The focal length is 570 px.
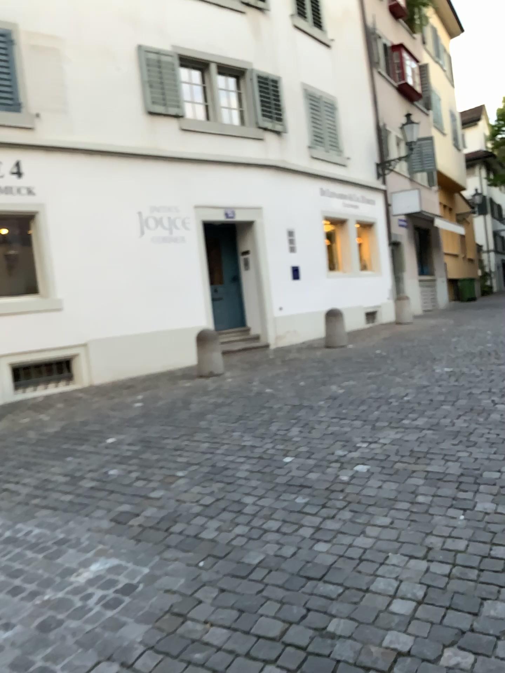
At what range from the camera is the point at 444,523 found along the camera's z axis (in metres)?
2.83

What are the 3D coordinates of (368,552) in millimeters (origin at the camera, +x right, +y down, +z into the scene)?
(541, 1032, 2631)

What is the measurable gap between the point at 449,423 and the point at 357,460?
103cm

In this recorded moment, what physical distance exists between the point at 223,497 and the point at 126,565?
0.83m

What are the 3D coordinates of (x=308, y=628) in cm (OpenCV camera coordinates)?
(21, 112, 213)

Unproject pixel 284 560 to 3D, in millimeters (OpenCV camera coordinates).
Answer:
(152, 1072, 2639)

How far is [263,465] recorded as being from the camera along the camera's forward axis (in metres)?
3.94

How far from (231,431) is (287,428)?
48 centimetres

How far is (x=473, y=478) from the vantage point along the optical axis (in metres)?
3.34

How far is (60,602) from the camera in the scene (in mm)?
2514

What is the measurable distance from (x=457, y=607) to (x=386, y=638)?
1.10 ft

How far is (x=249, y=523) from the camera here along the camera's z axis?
10.0 feet

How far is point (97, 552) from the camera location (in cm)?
294

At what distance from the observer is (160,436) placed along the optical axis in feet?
16.1

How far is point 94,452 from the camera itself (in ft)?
15.3

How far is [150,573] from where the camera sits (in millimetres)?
2664
